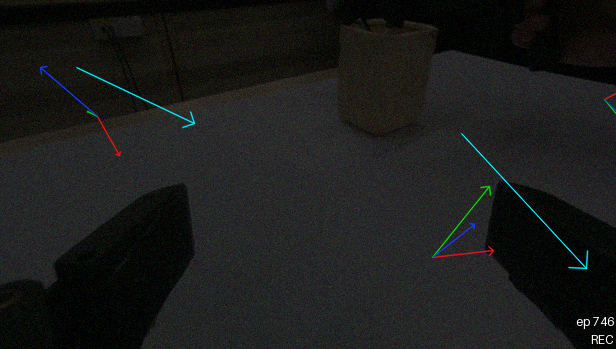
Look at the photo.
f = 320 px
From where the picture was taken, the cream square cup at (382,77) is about 315 mm away.
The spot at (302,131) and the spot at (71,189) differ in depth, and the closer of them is the spot at (71,189).
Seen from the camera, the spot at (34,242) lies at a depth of 228 mm.
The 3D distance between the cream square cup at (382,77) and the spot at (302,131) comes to 109 mm.
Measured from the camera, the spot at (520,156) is 323 mm away.
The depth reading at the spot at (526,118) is 399 mm.
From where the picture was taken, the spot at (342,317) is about 180 mm away.
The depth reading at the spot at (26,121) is 1146 mm.
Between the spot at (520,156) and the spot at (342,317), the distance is 266 mm.
